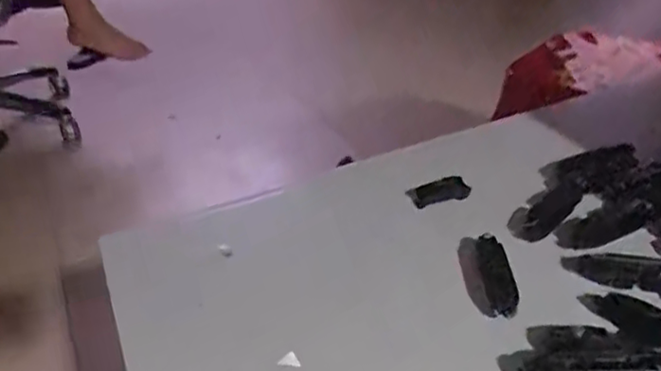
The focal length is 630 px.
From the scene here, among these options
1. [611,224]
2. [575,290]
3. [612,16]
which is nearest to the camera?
[575,290]

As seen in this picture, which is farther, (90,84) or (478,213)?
(478,213)

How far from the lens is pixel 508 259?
44.9 cm

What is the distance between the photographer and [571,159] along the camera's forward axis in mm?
570

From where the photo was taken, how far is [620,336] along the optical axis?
39.0cm

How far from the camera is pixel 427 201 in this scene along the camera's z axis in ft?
1.755

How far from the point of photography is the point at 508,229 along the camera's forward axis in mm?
503

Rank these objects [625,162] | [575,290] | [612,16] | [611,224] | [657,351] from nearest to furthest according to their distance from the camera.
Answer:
[657,351]
[575,290]
[611,224]
[625,162]
[612,16]

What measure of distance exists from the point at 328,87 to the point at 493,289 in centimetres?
24.8

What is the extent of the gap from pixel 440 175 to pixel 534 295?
0.507 feet

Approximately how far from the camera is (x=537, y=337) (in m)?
0.406

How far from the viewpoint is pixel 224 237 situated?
49.3 cm

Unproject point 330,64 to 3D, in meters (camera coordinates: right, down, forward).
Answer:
(0.000, -0.107, 0.558)

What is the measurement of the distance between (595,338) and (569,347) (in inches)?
0.69

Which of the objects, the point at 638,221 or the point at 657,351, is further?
the point at 638,221

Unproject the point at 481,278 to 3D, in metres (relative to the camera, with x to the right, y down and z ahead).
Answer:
(0.109, 0.067, 0.451)

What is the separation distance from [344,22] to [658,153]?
309mm

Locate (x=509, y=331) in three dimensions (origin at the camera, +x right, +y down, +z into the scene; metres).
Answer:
(0.117, 0.096, 0.412)

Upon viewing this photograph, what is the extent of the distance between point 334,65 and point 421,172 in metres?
0.124

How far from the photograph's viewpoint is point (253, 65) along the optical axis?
1.653 feet

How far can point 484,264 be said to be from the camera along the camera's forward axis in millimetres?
457

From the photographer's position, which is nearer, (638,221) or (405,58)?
(638,221)

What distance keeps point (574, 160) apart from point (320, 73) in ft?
0.796
